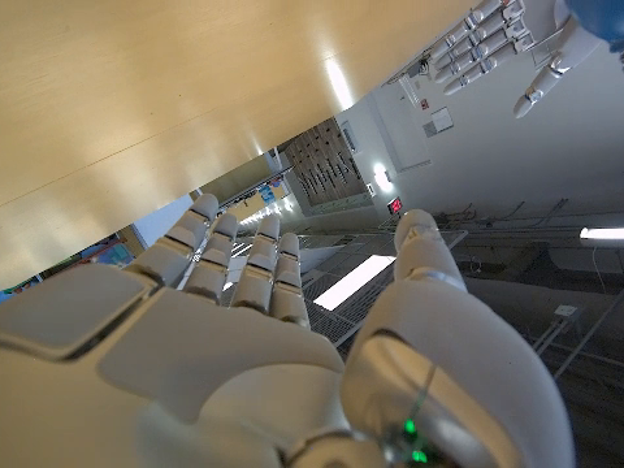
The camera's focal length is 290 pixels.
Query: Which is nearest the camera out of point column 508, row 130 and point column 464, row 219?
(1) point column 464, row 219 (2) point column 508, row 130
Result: (2)
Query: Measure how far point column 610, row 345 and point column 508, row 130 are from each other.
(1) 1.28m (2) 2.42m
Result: (2)
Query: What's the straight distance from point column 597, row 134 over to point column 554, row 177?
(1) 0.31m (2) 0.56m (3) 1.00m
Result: (2)
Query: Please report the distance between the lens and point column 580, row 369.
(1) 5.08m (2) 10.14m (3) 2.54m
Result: (3)
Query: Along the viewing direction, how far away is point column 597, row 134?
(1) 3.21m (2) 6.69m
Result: (1)
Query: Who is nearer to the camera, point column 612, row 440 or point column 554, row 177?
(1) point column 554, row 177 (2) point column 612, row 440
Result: (2)
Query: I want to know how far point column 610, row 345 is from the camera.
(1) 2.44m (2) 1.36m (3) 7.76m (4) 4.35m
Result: (1)
